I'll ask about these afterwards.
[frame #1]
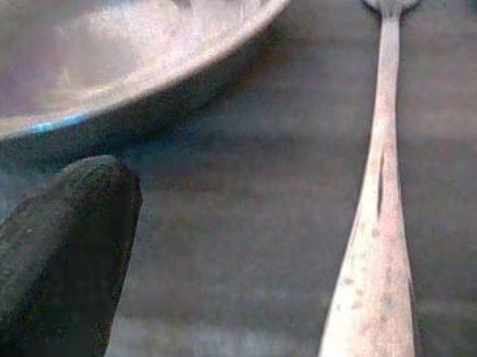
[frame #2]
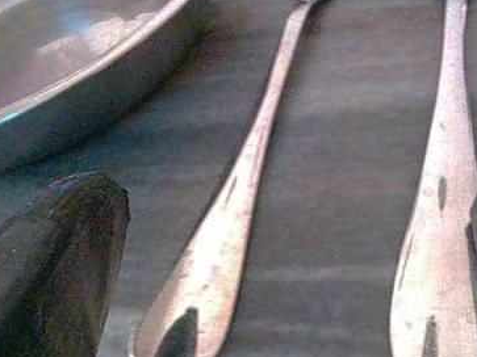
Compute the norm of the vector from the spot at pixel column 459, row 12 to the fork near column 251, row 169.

77 millimeters

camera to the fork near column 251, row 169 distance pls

133 millimeters

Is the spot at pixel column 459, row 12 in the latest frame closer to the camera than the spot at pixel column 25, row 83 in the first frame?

Yep

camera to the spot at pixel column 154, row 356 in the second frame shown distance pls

109 millimeters

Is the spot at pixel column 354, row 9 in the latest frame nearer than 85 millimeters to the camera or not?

Nope

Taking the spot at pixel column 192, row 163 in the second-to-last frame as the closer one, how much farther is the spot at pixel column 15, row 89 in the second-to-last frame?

37 millimeters

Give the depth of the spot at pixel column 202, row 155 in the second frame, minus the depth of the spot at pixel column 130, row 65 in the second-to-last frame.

-35 millimeters

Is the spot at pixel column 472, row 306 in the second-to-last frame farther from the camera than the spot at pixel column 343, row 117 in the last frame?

Nope

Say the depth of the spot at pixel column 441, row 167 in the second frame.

116 millimeters

